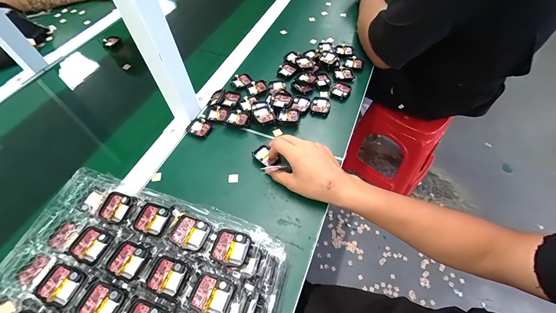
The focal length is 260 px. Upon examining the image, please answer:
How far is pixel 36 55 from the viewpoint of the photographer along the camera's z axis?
0.607m

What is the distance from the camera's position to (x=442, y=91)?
0.869 metres

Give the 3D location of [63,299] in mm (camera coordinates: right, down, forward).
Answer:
(-232, 155, 280)

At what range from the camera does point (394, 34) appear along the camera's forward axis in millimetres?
760

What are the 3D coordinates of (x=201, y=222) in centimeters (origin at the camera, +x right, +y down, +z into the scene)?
(-9.4, 8.0, 31.5)

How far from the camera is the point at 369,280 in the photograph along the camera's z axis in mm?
1006

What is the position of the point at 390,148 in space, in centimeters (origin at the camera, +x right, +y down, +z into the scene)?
(59.3, -4.0, 136.0)

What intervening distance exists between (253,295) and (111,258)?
169mm

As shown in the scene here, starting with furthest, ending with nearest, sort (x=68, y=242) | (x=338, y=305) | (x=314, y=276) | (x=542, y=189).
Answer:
(x=542, y=189)
(x=314, y=276)
(x=338, y=305)
(x=68, y=242)

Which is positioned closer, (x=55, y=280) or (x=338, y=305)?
(x=55, y=280)

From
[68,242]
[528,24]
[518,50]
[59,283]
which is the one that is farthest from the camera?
[518,50]

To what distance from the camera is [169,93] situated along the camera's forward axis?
1.529ft

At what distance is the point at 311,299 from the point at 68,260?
349mm

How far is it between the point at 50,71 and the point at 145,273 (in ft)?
2.110

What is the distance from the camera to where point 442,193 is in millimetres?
1215

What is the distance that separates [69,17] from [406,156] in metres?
1.223

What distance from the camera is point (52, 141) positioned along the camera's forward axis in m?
0.839

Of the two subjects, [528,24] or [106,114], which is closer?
[528,24]

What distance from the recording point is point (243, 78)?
57.3 centimetres

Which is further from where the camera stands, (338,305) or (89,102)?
(89,102)

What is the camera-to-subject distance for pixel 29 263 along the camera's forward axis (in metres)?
0.308

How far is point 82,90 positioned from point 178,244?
0.648 m

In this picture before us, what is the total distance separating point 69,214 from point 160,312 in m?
0.188
